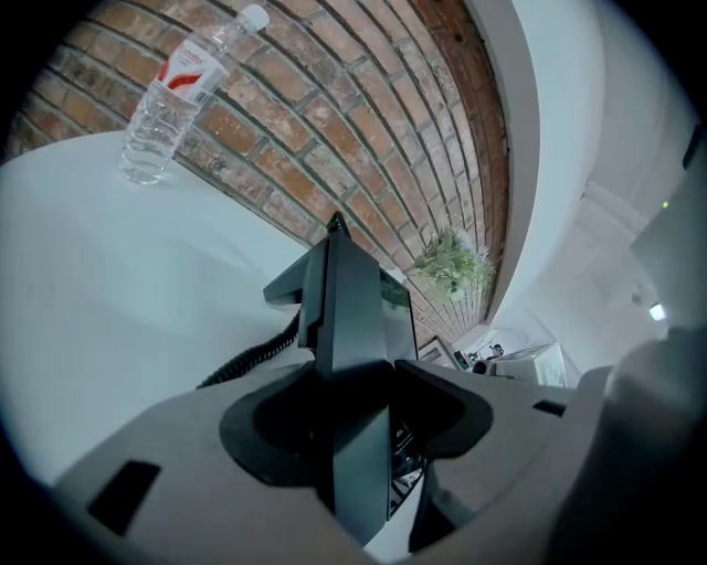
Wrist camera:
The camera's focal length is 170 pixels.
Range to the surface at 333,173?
The surface at 333,173 sits about 30.1 centimeters away.
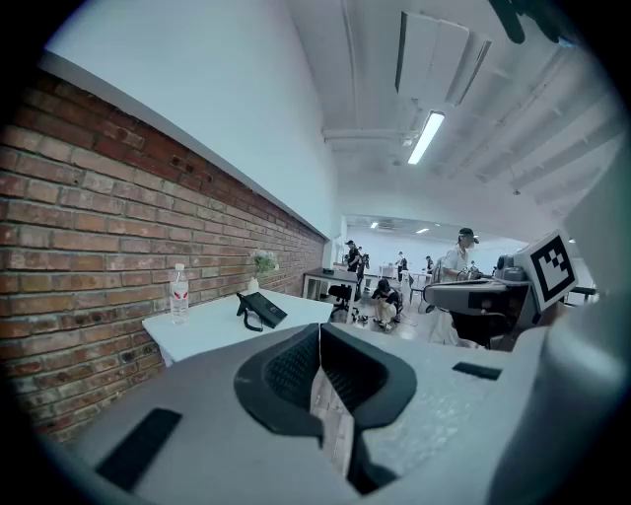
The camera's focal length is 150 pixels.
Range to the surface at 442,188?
The surface at 442,188 sits about 289.4 centimeters away.
